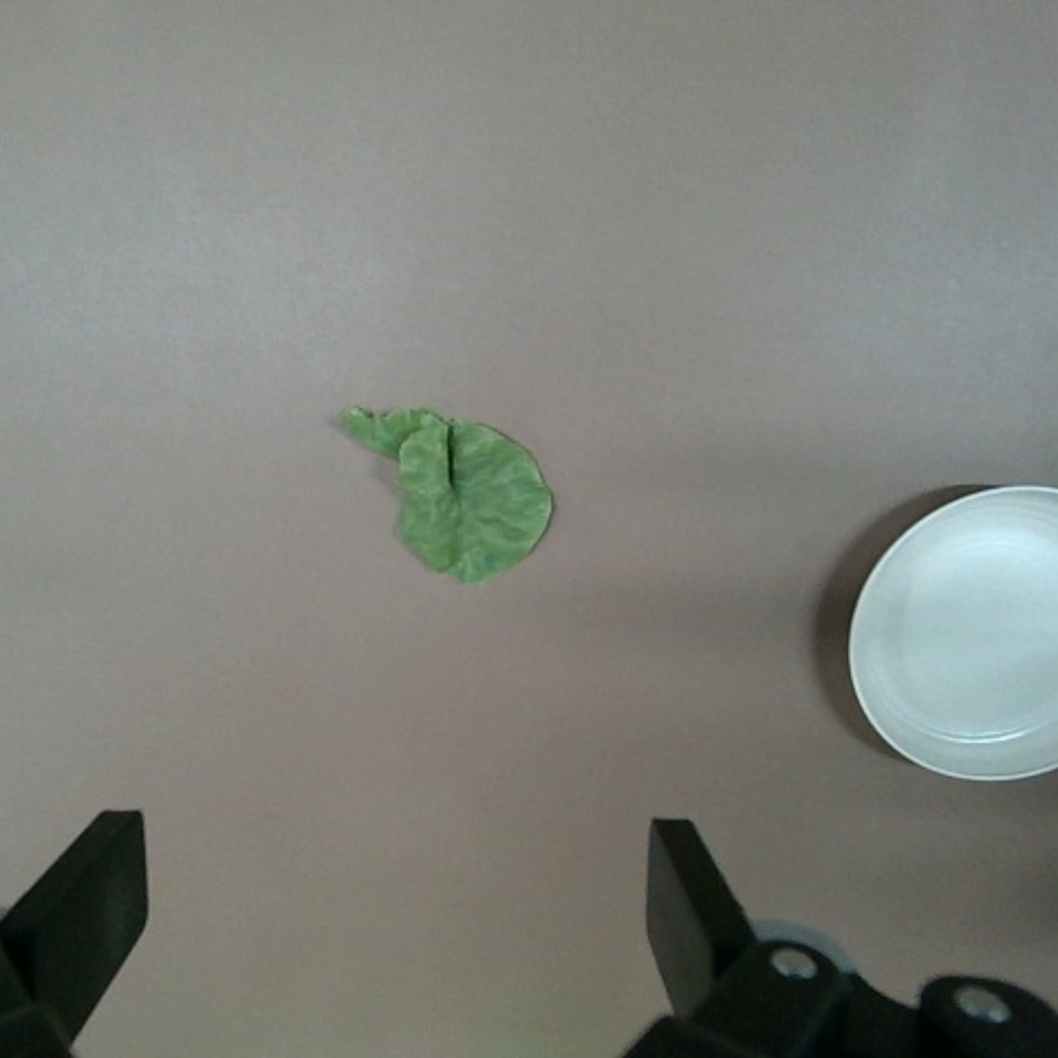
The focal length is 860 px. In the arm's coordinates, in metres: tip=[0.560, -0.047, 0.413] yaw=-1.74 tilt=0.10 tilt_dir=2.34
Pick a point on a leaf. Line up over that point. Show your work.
Leaf: at (477, 501)
Spot straight below the gripper: (472, 529)
Offset right in the image: about 0.003 m
Offset up in the image: about 0.019 m
Image right, in the arm's axes = (cos(yaw), sin(yaw)) = (cos(-1.74), sin(-1.74)) = (-0.168, -0.986)
Image up, in the arm's axes = (-sin(yaw), cos(yaw)) = (0.986, -0.168)
Move = offset right * image right + offset up * image up = 0.003 * (-0.168, -0.986) + 0.019 * (0.986, -0.168) = (0.018, -0.006) m
New position = tip + move = (0.560, -0.047) + (0.018, -0.006) = (0.578, -0.053) m
Length of the move = sqrt(0.018^2 + (-0.006)^2) = 0.019 m
Lined up already (within 0.02 m)? 0.019 < 0.02, so yes
